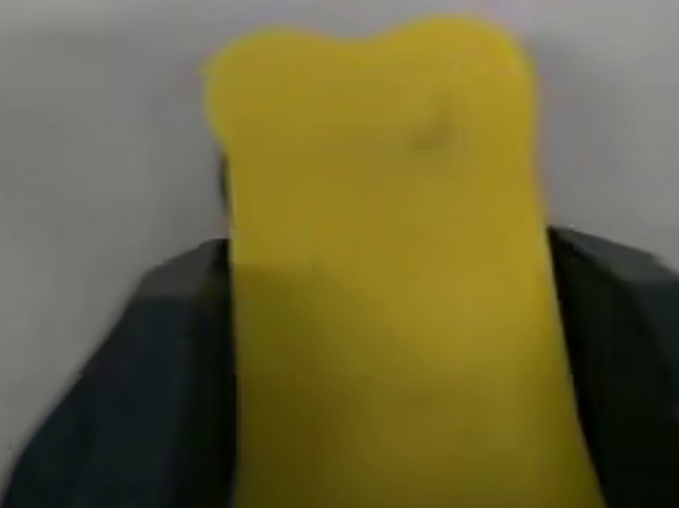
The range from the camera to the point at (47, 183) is 11 centimetres.
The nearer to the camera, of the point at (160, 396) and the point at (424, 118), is the point at (160, 396).
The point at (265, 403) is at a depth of 8 centimetres.
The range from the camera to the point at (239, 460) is 8 centimetres.
